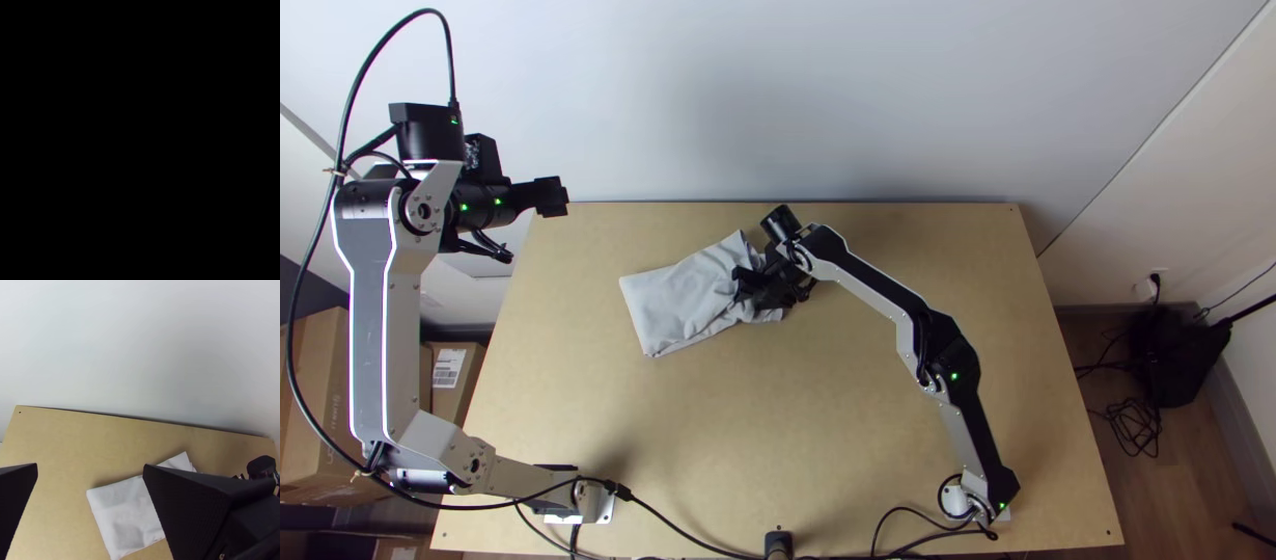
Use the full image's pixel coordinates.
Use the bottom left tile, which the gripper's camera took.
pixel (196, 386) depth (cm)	51.1
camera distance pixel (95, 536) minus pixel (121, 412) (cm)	-22.3
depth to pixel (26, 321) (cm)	27.6
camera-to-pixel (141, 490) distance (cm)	43.9
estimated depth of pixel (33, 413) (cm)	48.1
